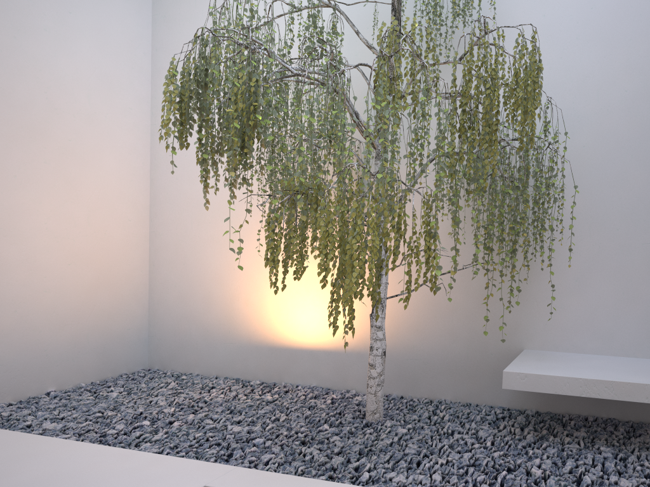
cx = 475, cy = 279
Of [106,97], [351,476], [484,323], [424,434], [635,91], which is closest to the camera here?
[351,476]

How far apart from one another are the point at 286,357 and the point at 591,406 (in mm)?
2334

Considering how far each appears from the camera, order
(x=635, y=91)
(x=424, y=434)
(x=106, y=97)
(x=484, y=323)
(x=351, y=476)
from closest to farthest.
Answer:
(x=351, y=476), (x=424, y=434), (x=635, y=91), (x=484, y=323), (x=106, y=97)

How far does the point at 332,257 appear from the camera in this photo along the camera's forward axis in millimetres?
2292

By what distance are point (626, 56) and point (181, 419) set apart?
3.54 meters

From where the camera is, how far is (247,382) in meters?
4.17

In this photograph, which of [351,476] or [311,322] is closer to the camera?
[351,476]

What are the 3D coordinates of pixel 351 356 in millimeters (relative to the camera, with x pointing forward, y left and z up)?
(3990, 911, -577)

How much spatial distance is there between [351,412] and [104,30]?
3.41m

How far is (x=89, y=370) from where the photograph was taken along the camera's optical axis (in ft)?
13.1

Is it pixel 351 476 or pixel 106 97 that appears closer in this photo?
pixel 351 476

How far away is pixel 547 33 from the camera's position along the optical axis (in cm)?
351

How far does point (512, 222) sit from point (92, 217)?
314cm

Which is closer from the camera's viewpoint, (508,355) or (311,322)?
(508,355)

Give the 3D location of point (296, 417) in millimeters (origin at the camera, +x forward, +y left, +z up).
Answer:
(3385, 1116, -876)

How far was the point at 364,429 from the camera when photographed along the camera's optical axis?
10.5ft

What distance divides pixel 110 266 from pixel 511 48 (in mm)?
3407

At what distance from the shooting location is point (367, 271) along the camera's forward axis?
3.93 metres

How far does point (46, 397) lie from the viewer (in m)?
3.65

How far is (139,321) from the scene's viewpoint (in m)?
4.41

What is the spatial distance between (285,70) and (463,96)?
0.98 m

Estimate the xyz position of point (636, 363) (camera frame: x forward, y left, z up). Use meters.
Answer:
(3.27, -1.00, -0.52)

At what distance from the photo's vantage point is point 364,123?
218cm
